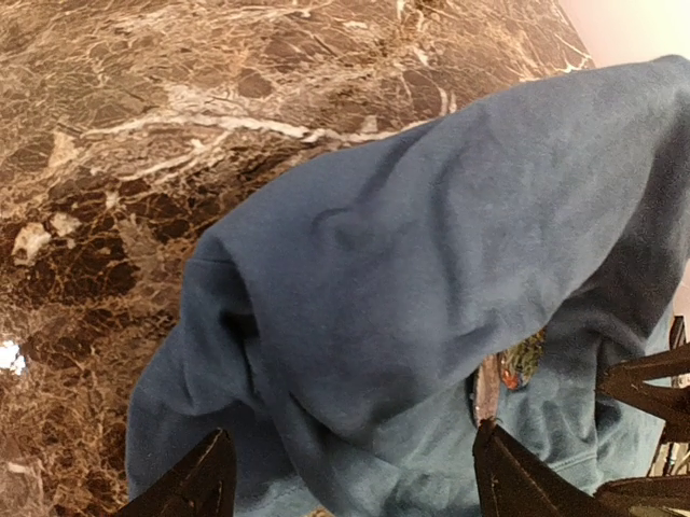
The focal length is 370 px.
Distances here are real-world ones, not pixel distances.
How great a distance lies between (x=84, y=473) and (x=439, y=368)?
131mm

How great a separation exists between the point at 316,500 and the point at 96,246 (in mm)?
120

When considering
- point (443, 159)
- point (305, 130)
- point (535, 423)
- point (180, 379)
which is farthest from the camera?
point (535, 423)

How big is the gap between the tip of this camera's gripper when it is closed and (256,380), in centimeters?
3.6

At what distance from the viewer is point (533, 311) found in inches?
5.16

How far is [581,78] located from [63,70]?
213 millimetres

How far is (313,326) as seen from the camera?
0.11 metres

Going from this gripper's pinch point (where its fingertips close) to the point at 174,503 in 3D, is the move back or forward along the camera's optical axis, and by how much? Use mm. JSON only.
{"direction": "back", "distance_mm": 33}

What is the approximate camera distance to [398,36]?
19.6 cm

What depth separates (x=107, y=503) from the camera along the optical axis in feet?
0.31

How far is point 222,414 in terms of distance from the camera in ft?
0.36

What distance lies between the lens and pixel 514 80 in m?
0.25

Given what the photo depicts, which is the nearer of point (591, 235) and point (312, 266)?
point (312, 266)

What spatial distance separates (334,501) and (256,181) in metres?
0.12

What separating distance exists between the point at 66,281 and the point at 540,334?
0.741ft

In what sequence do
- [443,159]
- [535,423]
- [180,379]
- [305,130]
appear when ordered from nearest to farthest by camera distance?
1. [180,379]
2. [443,159]
3. [305,130]
4. [535,423]

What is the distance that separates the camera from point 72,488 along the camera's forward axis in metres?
0.09

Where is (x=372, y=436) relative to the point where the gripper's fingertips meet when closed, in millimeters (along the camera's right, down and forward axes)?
(8, 4, 18)

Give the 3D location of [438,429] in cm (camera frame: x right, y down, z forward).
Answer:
(3.9, 6.9, 13.4)

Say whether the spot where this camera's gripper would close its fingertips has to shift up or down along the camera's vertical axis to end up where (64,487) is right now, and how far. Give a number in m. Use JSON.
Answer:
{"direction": "down", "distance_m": 0.029}

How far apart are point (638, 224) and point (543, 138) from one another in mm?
89

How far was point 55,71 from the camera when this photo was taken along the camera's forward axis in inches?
4.22

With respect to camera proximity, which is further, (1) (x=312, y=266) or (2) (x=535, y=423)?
(2) (x=535, y=423)

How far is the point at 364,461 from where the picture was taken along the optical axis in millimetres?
115

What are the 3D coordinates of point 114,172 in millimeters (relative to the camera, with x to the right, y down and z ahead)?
(-83, -31, 117)

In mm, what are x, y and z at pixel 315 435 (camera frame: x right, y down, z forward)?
(-7, 55, 105)
